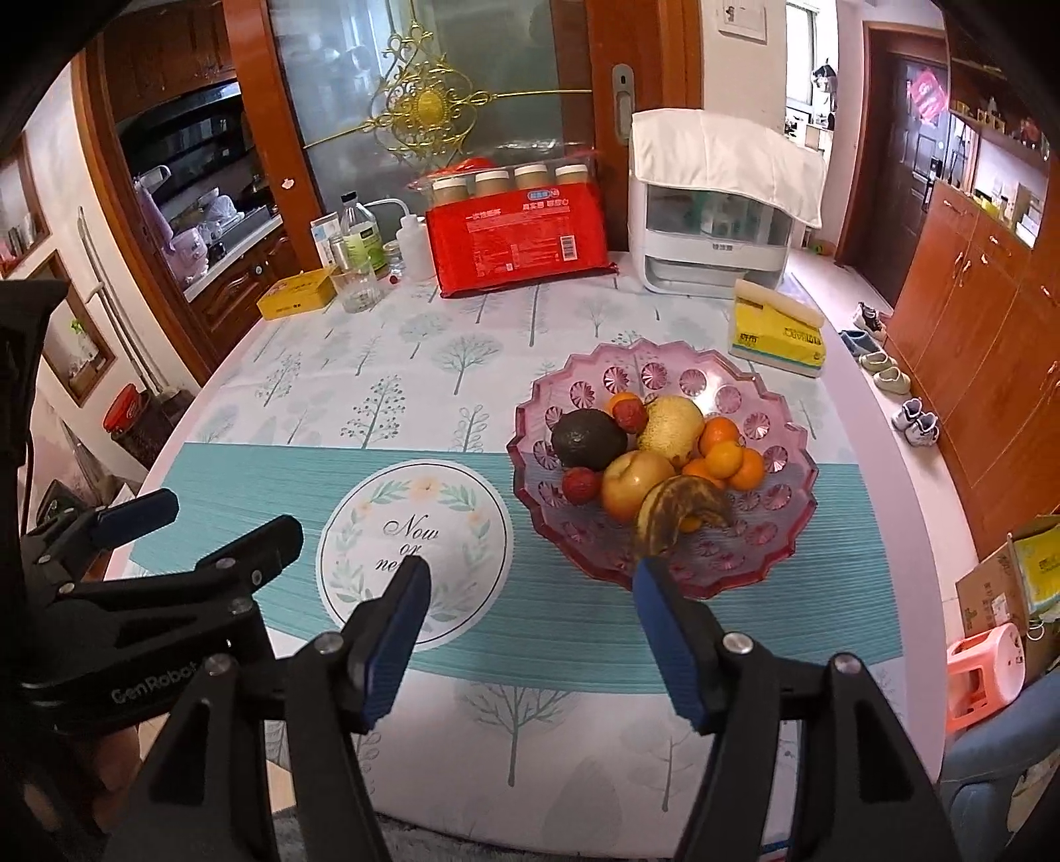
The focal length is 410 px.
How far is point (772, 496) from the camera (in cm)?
31.6
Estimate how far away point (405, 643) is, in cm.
9.7
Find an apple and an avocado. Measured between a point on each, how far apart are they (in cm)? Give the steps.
Apple: at (635, 471), depth ~ 31.5 cm
Avocado: at (587, 438), depth ~ 33.9 cm
Offset across the image ~ 4.4 cm
Depth offset = 33.9 - 31.5 = 2.4 cm
Straight-line distance = sqrt(offset across the image**2 + depth offset**2) = sqrt(4.4**2 + 2.4**2) = 5.0 cm
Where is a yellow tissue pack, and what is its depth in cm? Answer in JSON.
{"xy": [767, 336], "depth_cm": 44.2}
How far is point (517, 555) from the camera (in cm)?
35.4
